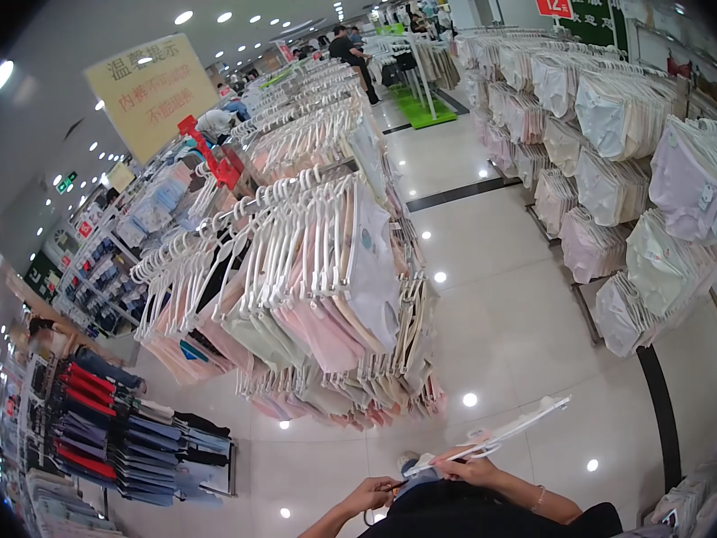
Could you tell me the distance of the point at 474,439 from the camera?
36.5 centimetres

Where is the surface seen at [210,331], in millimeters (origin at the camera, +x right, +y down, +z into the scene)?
(-236, 98, 387)

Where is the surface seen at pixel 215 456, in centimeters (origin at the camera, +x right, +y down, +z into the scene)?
(-76.7, 97.6, 105.6)

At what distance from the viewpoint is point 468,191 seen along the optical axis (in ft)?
6.77

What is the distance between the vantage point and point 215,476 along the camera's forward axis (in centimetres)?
106.1

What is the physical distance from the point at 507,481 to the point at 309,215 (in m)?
0.48

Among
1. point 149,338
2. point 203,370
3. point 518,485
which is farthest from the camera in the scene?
point 203,370

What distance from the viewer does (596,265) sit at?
2.785 feet

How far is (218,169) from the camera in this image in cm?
47.7

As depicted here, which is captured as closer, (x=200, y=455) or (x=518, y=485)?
(x=518, y=485)

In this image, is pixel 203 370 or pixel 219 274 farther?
pixel 203 370

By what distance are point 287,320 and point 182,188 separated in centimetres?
188.4

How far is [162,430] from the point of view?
32.02 inches

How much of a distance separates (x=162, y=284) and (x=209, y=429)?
116.5 centimetres

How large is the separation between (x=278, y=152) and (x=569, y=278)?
5.041ft

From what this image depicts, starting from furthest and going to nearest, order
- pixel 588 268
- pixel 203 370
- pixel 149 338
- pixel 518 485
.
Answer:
pixel 588 268, pixel 203 370, pixel 149 338, pixel 518 485

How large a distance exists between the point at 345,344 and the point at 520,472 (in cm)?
115.4

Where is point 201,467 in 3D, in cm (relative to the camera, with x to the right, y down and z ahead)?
(-82.3, 101.2, 97.1)

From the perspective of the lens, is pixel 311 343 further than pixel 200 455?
No

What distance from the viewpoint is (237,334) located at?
0.41 m

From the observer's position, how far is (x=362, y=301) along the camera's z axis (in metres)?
0.36

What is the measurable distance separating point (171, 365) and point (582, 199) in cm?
148.4

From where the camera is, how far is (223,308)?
41.3 centimetres
